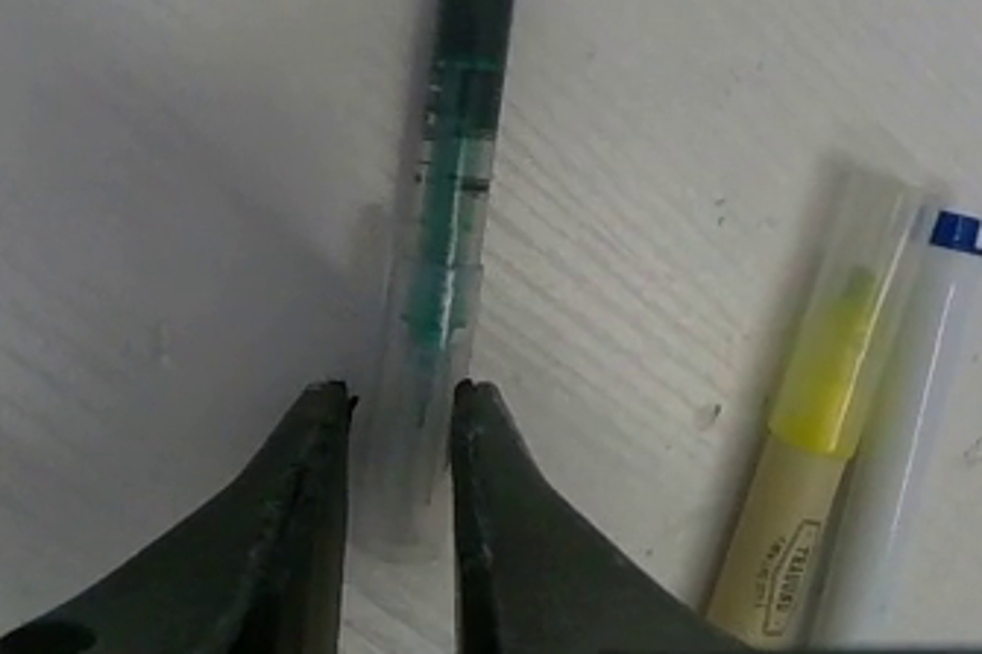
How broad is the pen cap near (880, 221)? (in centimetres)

1.2 cm

